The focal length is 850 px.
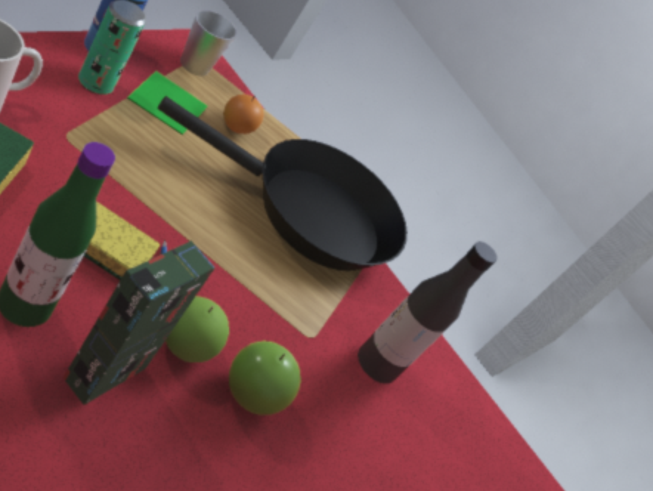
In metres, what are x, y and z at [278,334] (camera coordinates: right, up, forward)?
(-0.060, -0.109, 1.058)

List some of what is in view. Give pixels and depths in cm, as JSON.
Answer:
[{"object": "pan", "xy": [316, 197], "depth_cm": 127.4}, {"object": "bottle", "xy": [55, 241], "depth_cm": 78.8}]

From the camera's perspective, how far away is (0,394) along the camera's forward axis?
81.4cm

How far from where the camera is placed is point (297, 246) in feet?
3.81

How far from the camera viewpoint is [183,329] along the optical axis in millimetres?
914

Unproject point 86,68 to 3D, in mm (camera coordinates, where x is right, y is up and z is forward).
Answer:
(-334, 245, 1147)

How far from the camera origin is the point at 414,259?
9.398ft

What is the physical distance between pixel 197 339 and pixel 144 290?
17.8cm

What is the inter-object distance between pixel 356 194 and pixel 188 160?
0.924 ft

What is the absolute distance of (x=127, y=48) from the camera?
3.683 feet

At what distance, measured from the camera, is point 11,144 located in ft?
3.18

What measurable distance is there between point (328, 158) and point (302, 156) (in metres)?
0.05

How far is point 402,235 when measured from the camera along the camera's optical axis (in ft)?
4.12

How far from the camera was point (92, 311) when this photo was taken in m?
0.93
